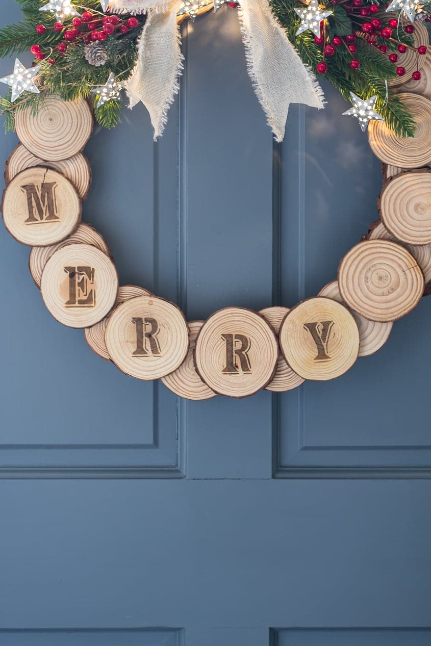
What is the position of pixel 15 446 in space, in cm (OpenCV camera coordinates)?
(-31, 19, 101)

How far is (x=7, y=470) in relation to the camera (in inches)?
39.9

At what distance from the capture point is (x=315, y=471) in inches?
39.6

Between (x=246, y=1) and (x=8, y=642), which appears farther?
(x=8, y=642)

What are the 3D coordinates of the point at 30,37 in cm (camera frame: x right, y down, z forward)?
(-26, -40, 88)

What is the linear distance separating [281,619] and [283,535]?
5.0 inches

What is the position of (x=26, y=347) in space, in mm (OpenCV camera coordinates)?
(-293, 37, 999)

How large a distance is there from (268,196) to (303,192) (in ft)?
0.19

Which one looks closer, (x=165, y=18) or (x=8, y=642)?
(x=165, y=18)

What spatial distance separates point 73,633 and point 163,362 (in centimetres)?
46

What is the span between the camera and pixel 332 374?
0.91m

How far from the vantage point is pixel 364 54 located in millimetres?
854

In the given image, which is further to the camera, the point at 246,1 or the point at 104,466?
the point at 104,466

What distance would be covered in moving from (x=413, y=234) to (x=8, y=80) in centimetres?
60

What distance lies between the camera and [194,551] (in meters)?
0.99

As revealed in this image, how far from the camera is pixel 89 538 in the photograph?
1.00 m

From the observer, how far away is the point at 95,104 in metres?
0.91

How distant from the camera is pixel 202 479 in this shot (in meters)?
0.99

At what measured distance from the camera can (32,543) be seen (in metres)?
1.00

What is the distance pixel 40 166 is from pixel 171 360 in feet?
1.13

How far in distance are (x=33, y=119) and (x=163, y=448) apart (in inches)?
20.9
